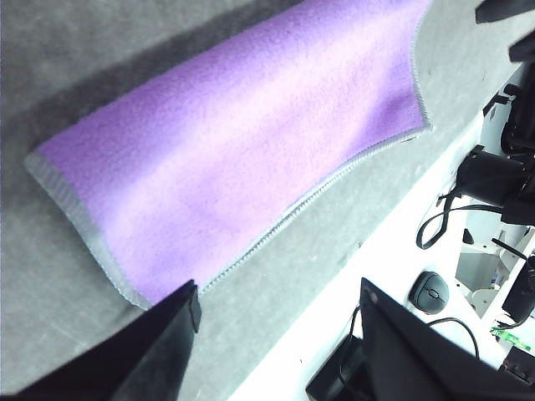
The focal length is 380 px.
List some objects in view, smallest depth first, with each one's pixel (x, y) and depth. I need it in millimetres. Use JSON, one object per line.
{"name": "purple towel", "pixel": [169, 183], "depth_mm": 152}
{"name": "black computer mouse", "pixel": [429, 293], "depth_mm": 560}

